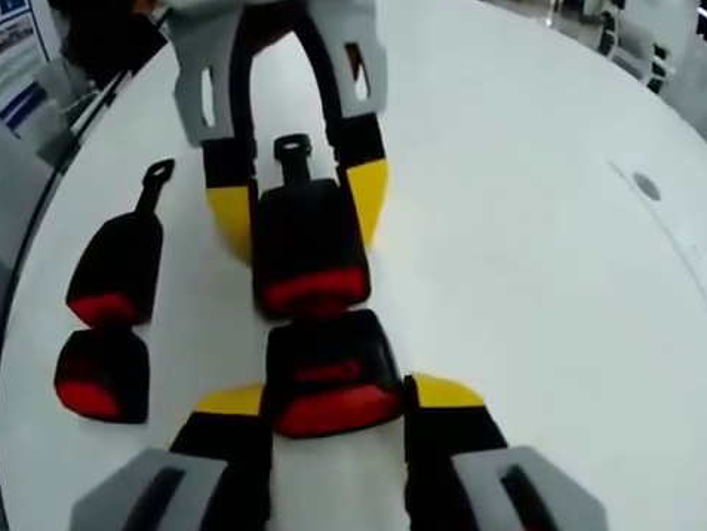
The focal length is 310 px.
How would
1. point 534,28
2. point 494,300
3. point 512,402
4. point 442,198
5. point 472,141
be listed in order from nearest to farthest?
point 512,402 < point 494,300 < point 442,198 < point 472,141 < point 534,28

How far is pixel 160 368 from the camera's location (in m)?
0.13

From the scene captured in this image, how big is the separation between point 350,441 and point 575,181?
24.8 cm

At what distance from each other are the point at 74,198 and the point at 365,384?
1.039 feet

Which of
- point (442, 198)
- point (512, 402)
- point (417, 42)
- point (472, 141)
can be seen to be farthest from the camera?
point (417, 42)

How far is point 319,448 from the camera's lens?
0.375 feet

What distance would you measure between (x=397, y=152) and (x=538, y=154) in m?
0.13

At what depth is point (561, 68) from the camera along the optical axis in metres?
0.38

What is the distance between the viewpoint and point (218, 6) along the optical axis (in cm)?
8.0

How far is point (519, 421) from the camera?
116 mm

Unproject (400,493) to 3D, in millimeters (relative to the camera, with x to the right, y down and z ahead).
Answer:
(21, 93, 103)

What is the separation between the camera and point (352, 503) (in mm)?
101

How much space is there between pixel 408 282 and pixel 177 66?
552 millimetres

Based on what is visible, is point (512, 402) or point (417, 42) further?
point (417, 42)

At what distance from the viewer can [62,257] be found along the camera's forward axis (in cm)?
17.1

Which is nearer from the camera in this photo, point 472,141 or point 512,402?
point 512,402

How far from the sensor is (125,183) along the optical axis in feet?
0.71

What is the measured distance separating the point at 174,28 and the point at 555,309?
0.754ft

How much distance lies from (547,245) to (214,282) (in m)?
0.20

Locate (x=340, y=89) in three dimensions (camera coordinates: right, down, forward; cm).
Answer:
(-0.5, -7.5, 11.9)

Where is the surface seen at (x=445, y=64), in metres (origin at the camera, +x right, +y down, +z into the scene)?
(0.126, -0.258, 0.336)

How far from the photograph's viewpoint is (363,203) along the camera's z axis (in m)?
0.15

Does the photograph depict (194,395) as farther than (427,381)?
Yes
